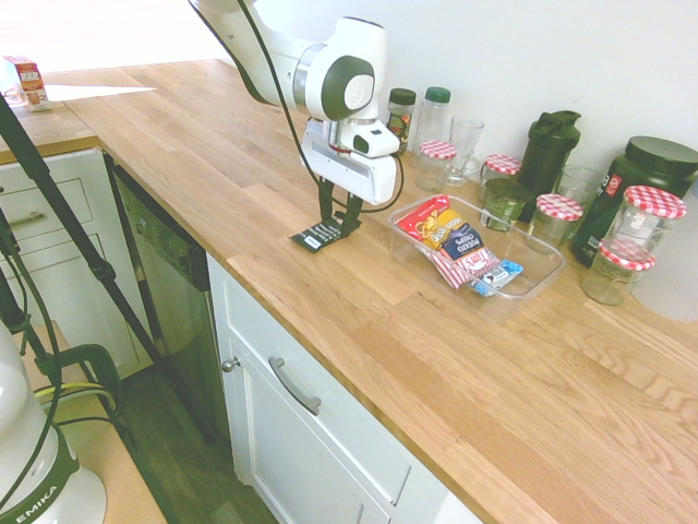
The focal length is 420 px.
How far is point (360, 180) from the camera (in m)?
0.693
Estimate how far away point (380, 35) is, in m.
0.591
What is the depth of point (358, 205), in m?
0.735
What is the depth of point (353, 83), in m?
0.554
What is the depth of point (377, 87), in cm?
63.3
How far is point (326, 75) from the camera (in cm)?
53.4
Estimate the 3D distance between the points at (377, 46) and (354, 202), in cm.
24.2
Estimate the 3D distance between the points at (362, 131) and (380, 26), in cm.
14.2
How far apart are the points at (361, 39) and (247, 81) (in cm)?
16.8
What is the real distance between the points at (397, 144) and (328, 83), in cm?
17.0
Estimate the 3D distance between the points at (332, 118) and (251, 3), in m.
0.199
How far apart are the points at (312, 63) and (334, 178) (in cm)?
22.4
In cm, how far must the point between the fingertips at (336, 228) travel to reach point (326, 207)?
4.3
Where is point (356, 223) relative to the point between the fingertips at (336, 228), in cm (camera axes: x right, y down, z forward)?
3.7, -0.7, -3.5
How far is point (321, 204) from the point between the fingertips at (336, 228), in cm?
5.3
